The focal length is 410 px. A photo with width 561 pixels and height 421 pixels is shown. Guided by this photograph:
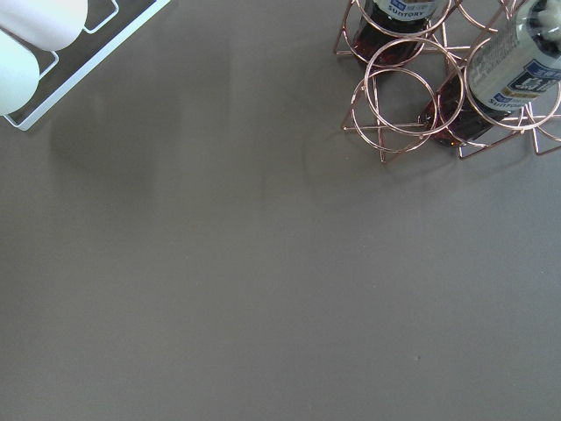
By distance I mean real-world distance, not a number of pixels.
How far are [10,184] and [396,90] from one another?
43.8 cm

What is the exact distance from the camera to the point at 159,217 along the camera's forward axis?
0.440 m

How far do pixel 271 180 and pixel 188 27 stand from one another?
0.199m

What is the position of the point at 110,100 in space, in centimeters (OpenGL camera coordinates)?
(-18.9, 12.5, -45.2)

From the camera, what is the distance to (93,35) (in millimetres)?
451

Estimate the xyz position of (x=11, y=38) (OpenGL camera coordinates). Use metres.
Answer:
(-0.232, 0.150, -0.348)

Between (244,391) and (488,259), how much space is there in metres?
0.299

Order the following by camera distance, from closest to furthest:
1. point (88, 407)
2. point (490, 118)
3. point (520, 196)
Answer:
1. point (490, 118)
2. point (88, 407)
3. point (520, 196)

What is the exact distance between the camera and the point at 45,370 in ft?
1.378

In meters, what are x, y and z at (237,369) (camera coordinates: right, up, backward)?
(-0.046, -0.164, -0.427)

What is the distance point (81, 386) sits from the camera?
0.419m

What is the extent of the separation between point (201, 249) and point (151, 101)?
17.4cm

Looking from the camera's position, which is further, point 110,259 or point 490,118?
point 110,259

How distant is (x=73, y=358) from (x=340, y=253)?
0.301 m

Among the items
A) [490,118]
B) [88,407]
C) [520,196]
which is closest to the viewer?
[490,118]

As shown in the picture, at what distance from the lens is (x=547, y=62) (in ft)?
0.927

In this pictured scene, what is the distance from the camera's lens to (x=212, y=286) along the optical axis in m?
0.435

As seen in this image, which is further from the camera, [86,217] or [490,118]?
[86,217]

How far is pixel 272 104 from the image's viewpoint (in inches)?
18.01

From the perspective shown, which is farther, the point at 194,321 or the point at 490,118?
the point at 194,321

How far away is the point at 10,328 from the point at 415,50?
512mm

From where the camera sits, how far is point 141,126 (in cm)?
45.0

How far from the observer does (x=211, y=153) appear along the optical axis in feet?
1.474
